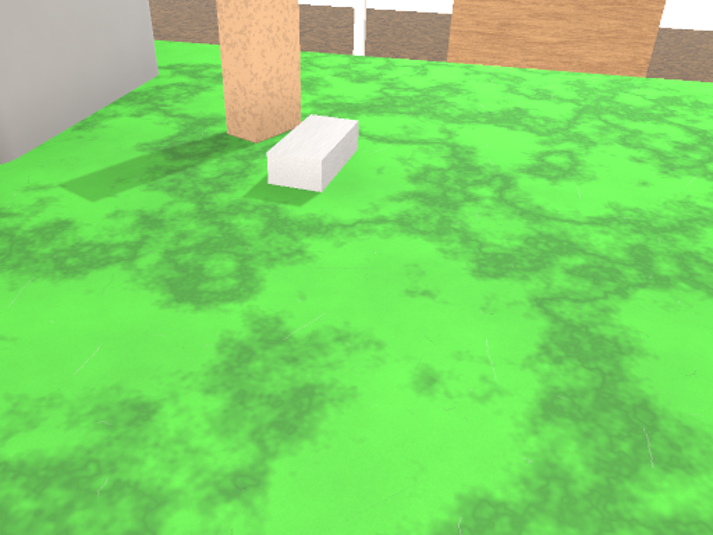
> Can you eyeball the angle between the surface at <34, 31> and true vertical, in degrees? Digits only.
0
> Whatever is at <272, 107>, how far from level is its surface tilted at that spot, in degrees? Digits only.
90
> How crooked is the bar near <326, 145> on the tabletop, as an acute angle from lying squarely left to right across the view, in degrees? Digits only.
73
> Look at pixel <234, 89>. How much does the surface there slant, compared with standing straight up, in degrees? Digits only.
0
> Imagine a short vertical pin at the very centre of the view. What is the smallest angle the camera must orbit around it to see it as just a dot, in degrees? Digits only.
58
